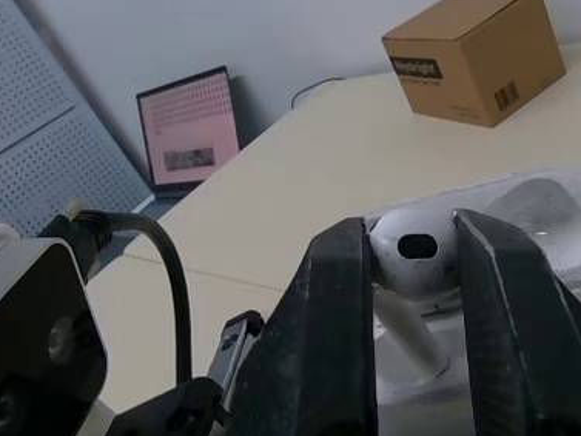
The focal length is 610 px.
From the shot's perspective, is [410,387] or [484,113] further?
[484,113]

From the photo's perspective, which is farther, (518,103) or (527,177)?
(518,103)

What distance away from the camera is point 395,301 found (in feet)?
0.322

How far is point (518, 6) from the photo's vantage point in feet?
1.766

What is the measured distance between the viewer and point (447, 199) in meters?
0.107

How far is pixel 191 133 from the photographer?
1.166m

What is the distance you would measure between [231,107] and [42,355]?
96.1 centimetres

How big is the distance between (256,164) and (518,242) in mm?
722

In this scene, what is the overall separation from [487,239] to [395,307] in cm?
2.3

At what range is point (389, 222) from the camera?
9.8cm

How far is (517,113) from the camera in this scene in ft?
1.831

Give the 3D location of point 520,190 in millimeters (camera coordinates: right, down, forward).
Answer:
(43, -5, 109)

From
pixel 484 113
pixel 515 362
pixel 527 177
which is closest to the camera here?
pixel 515 362

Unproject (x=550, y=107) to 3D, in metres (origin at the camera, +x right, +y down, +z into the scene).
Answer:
(0.247, -0.105, 0.540)

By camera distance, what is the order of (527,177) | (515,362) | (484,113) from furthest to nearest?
1. (484,113)
2. (527,177)
3. (515,362)

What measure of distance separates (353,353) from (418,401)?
0.162ft

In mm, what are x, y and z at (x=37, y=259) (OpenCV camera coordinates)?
(-53, 9, 134)

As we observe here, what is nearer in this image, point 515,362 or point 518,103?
point 515,362

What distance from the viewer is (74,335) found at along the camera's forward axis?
5.61 inches

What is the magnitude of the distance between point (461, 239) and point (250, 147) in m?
0.770

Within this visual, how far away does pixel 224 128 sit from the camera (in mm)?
1085

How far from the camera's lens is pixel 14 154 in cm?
141.2
